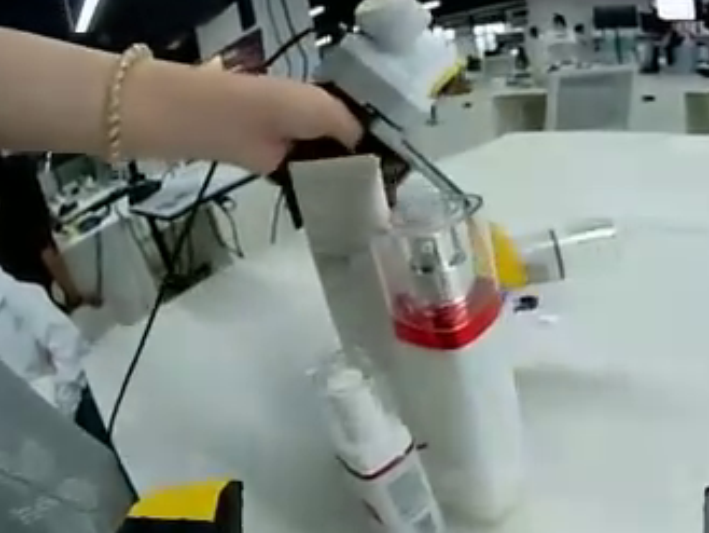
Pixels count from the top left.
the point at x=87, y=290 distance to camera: 69.3 inches
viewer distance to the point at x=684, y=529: 6.0 inches
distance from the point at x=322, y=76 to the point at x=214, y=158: 3.3 inches
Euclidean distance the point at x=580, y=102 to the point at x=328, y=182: 73.7 inches
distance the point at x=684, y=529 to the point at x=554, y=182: 25.4 inches
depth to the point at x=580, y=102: 65.7 inches
